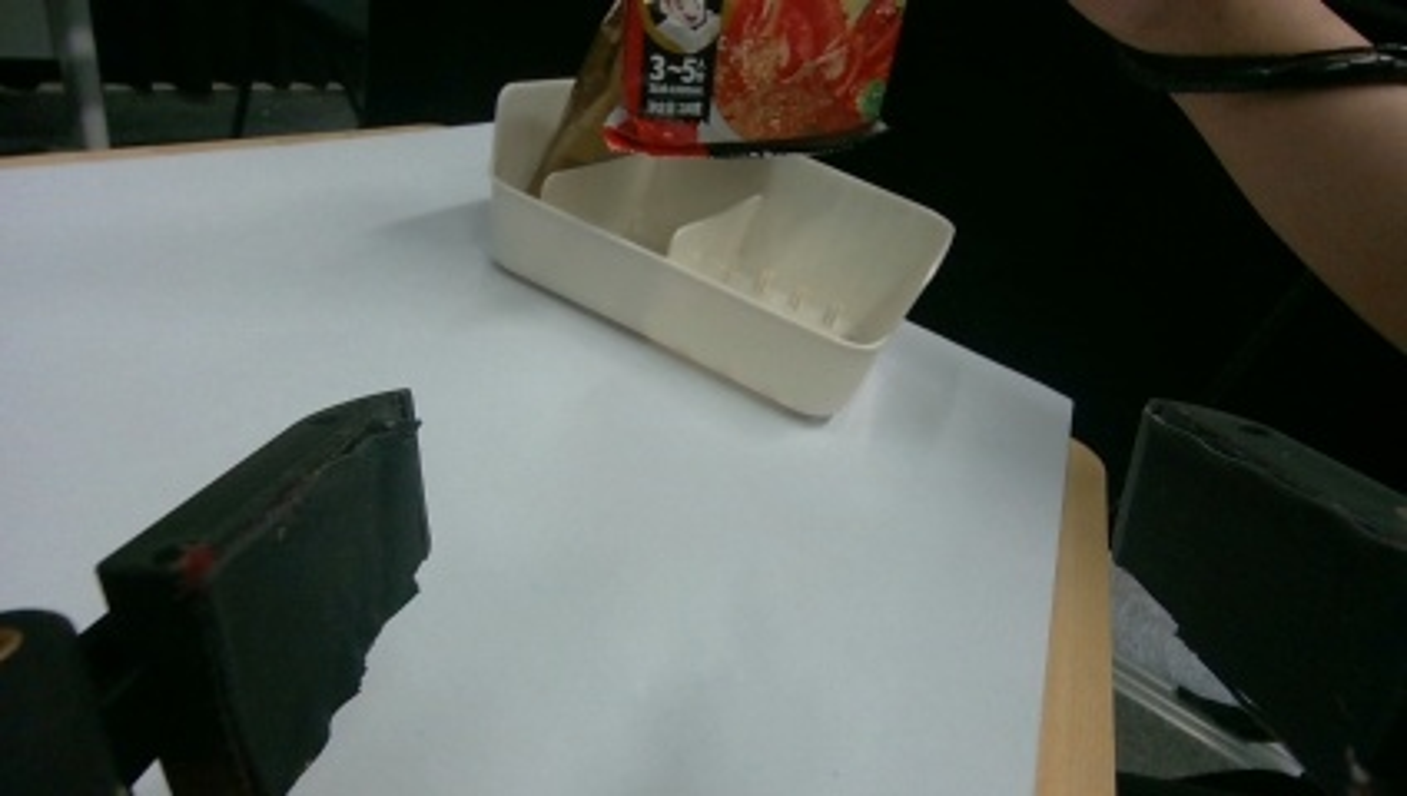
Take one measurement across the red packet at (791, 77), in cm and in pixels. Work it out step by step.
True size ≈ 12.7 cm
Opposite edges: (622, 77), (887, 77)
Size in the image = 887 − 622 = 265 px
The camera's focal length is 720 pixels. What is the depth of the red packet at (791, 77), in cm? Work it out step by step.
Depth = focal length × true size ÷ size in the image = 720 × 12.7 ÷ 265 = 34.5 cm
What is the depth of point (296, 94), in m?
2.21
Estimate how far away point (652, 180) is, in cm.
46.8
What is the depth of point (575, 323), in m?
0.38
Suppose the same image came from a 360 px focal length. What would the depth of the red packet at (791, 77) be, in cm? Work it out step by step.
Depth = focal length × true size ÷ size in the image = 360 × 12.7 ÷ 265 = 17.3 cm
